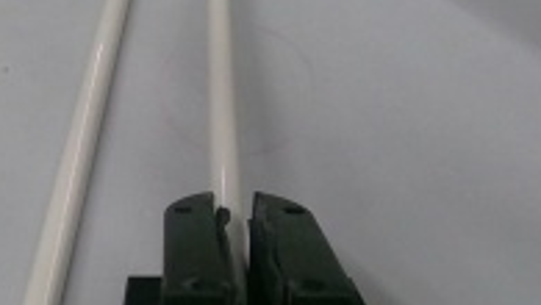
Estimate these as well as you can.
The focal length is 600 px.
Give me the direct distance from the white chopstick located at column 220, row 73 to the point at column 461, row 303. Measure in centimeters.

Roughly 7.7cm.

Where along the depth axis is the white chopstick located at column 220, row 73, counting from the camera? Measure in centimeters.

The depth is 15.4cm.

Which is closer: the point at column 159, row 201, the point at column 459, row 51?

The point at column 159, row 201 is closer to the camera.

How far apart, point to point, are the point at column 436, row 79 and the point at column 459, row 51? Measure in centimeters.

Approximately 1.1cm.

